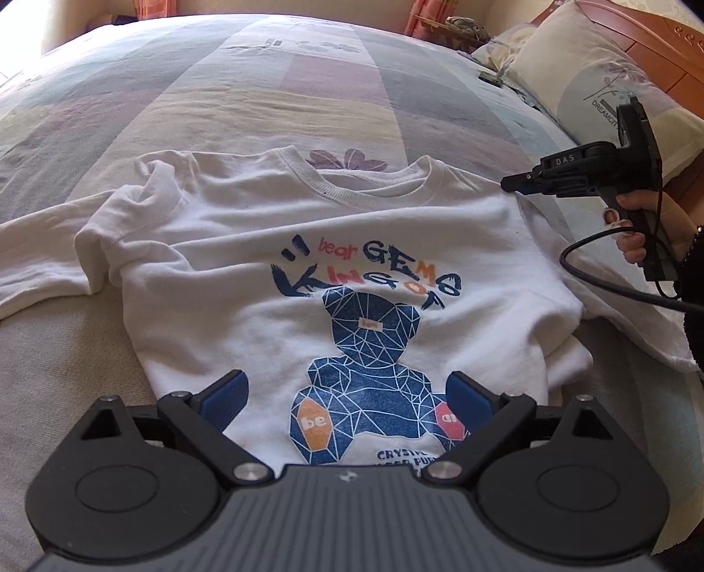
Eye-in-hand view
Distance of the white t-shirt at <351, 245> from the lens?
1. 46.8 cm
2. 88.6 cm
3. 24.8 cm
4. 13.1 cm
3.

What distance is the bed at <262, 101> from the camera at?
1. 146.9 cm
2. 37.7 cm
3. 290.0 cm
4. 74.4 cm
2.

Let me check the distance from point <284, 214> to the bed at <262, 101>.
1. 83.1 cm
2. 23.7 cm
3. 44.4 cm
2.

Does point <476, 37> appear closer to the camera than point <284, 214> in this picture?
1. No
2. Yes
1.

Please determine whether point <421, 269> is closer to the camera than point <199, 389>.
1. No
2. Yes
1.

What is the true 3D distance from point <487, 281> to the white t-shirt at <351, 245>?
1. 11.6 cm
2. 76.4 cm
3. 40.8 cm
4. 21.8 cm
1.

